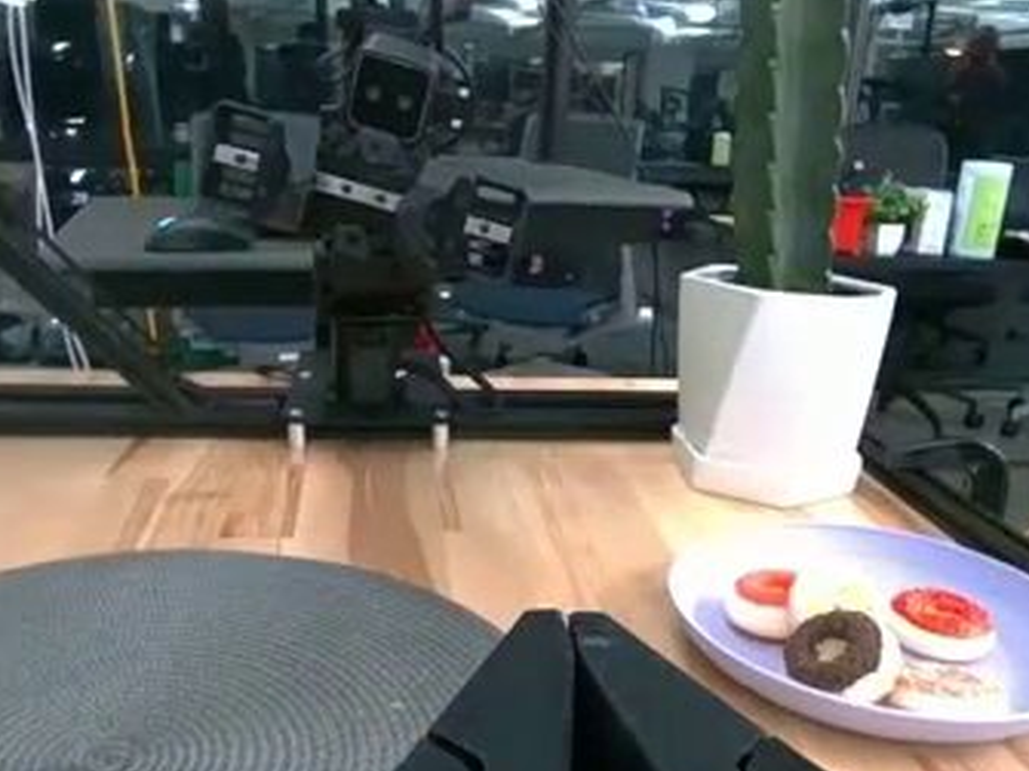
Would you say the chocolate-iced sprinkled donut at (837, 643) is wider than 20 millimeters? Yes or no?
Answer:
Yes.
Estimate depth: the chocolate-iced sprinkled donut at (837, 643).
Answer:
425 millimeters.
